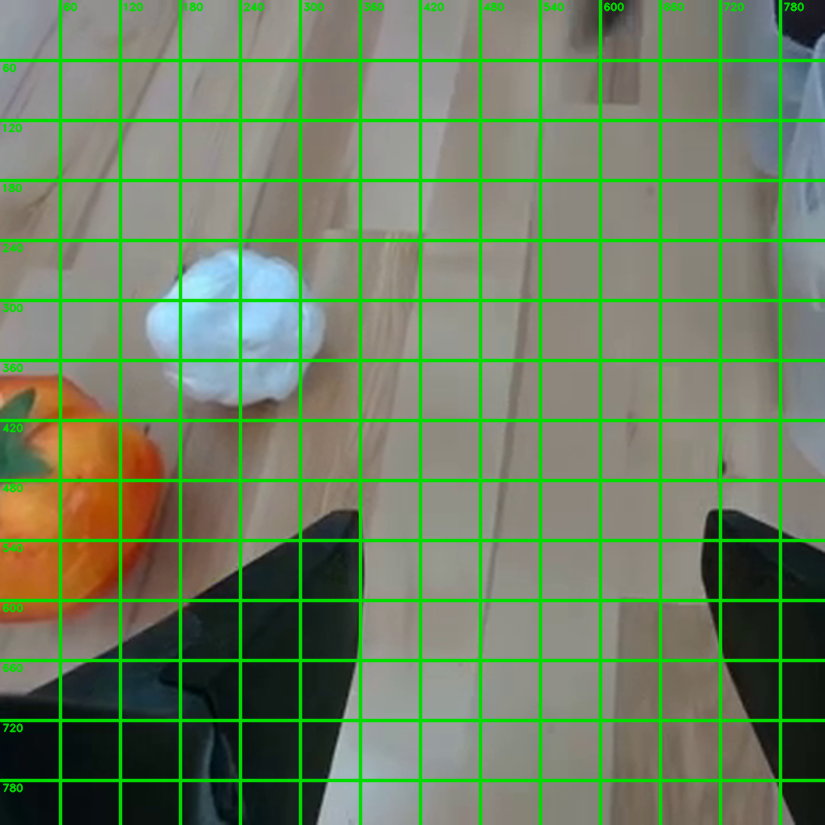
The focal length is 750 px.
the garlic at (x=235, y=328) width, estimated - 58 millimetres
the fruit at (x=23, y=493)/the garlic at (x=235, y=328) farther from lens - the garlic
